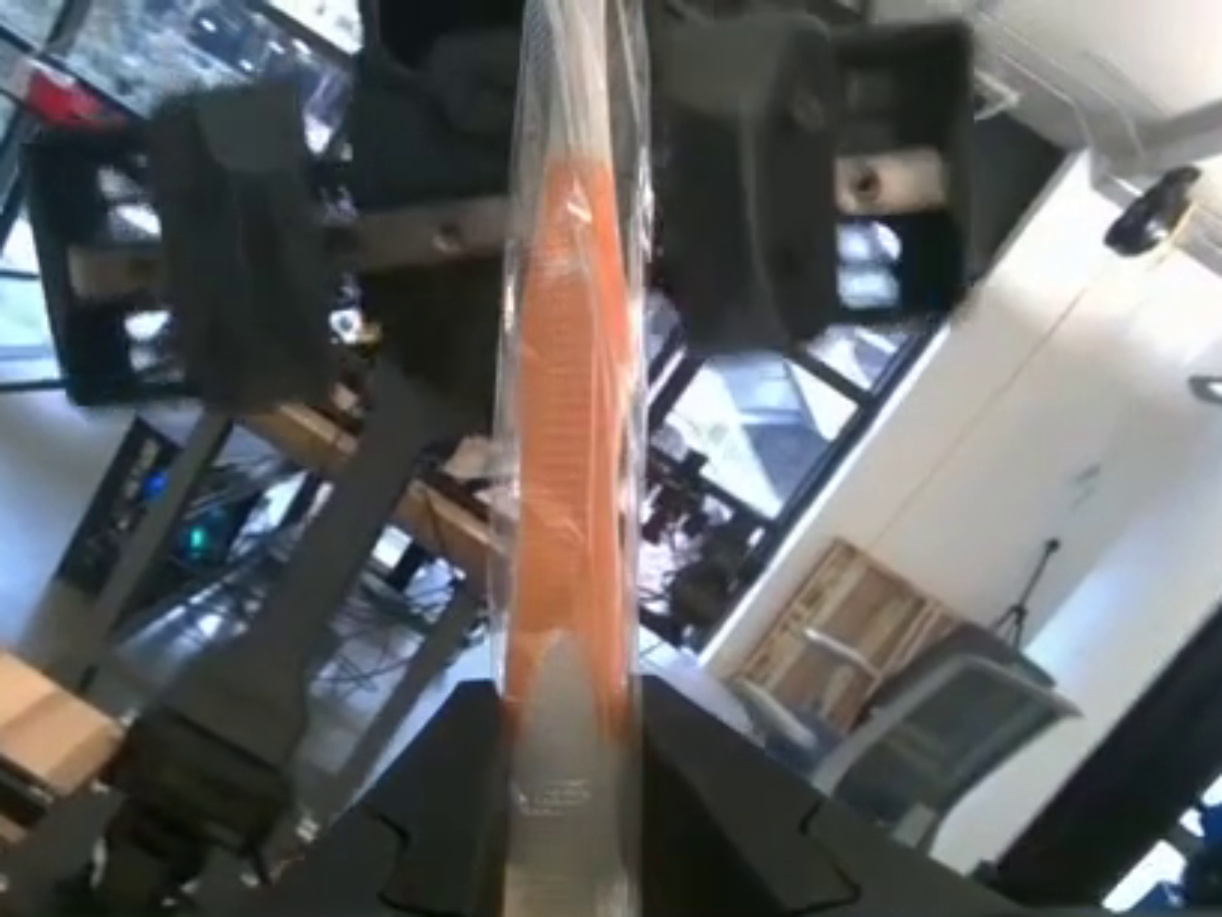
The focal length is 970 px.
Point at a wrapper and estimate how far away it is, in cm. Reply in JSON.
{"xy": [569, 407], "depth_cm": 10.1}
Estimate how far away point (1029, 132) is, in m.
3.817
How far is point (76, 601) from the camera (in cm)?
233.3
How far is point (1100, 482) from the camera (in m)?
3.806
